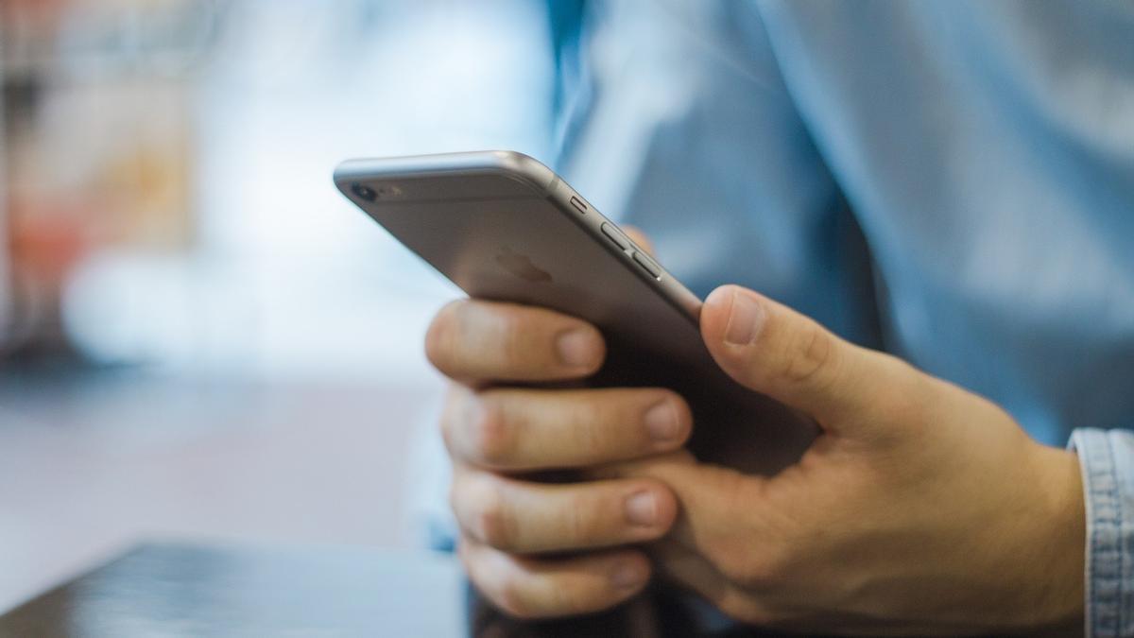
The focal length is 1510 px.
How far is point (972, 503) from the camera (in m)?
0.385
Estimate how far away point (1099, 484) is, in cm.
39.9
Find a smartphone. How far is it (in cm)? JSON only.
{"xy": [573, 277], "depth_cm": 36.8}
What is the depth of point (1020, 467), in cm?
39.4
